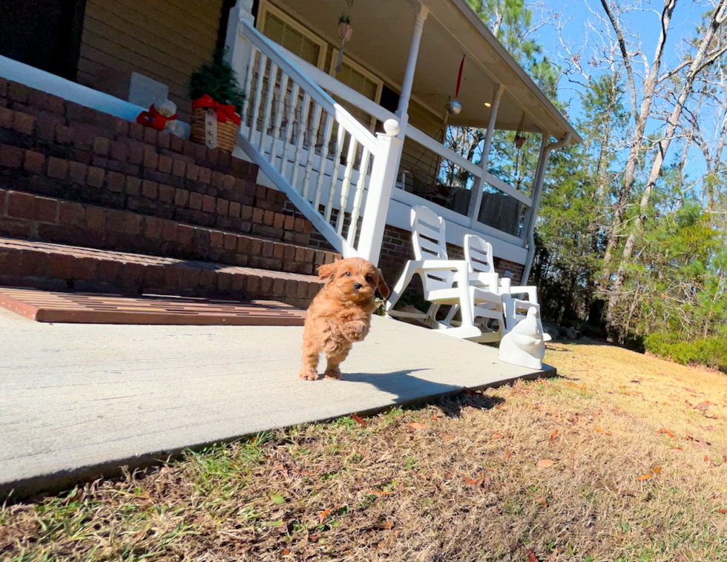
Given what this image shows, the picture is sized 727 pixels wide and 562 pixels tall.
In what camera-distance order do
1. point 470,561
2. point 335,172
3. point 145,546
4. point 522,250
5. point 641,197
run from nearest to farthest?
point 145,546 → point 470,561 → point 335,172 → point 522,250 → point 641,197

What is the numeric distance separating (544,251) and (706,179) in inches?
221

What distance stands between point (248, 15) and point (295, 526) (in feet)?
17.6

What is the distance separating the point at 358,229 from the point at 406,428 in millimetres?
4186

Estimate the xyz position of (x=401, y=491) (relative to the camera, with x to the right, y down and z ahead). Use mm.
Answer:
(120, 664, 1709)

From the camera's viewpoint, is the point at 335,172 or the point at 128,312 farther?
the point at 335,172

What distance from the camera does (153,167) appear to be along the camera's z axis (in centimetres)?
416

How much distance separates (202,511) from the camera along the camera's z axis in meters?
1.35

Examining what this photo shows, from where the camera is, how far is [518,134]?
11734 mm

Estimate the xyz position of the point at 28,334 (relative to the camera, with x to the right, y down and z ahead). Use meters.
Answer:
(-1.37, 0.22, 2.23)

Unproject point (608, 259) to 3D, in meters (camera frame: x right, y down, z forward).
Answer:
(5.40, -0.47, 11.95)

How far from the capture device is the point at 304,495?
1.54m

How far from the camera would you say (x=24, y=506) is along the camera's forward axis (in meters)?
1.21

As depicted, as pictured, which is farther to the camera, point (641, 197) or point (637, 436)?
point (641, 197)

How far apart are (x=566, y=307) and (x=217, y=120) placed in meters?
9.88

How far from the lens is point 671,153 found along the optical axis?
67.8 ft

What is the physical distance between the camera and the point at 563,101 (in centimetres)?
1928

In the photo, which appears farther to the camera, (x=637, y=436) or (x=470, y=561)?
(x=637, y=436)

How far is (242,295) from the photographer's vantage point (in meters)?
3.93

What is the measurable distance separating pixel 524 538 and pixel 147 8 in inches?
286

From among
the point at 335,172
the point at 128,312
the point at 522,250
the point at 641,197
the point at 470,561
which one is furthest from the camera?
the point at 641,197

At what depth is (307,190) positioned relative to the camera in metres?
5.30

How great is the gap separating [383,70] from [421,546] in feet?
33.6
